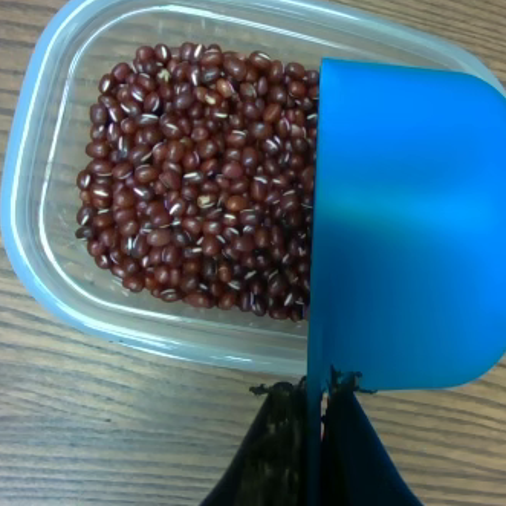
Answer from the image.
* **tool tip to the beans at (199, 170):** 10.1 centimetres
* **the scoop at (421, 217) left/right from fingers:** right 2.2 centimetres
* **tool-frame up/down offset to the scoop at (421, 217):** up 2.7 centimetres
